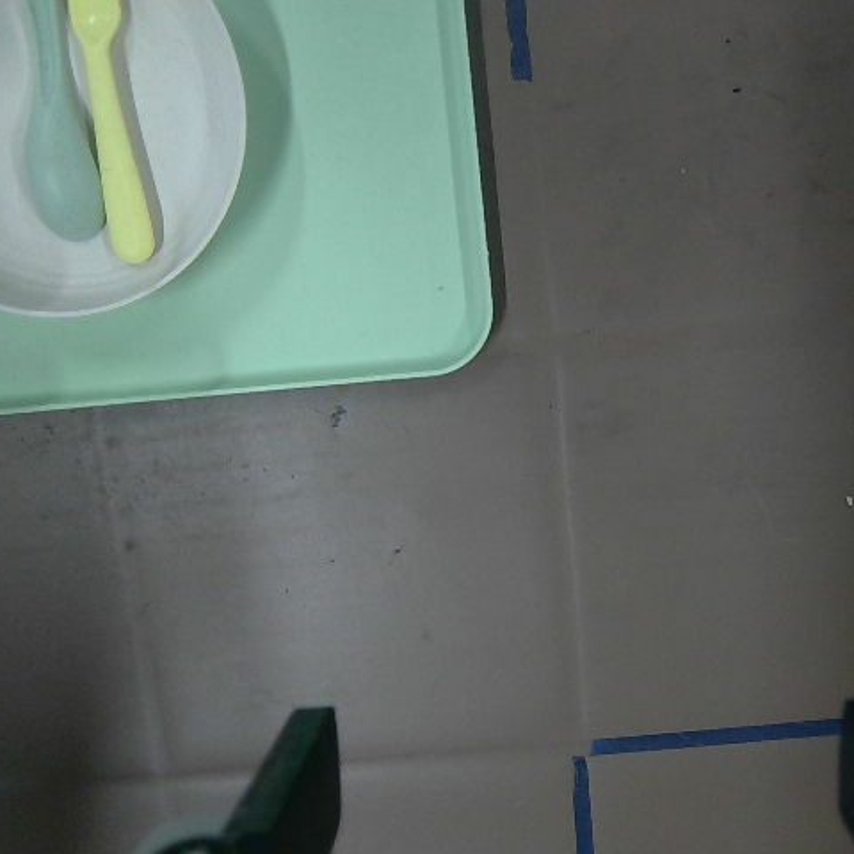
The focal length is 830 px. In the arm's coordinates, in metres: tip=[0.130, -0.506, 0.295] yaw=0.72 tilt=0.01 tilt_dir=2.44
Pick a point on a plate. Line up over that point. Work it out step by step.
Plate: pixel (177, 66)
Where the gripper would land: (547, 477)
Gap right in the picture ≈ -0.182 m
Gap up in the picture ≈ 0.217 m
Picture right, in the arm's axes = (cos(yaw), sin(yaw)) = (cos(0.72), sin(0.72)) = (0.752, 0.659)
Picture up, in the arm's axes = (-sin(yaw), cos(yaw)) = (-0.659, 0.752)
Move = gap right · picture right + gap up · picture up = -0.182 · (0.752, 0.659) + 0.217 · (-0.659, 0.752) = (-0.280, 0.043) m
Goal = tip + move = (0.130, -0.506) + (-0.280, 0.043) = (-0.150, -0.463) m
Length of the move = √((-0.280)² + 0.043²) = 0.283 m
Lined up already (within 0.02 m)? 0.283 ≥ 0.02, so no
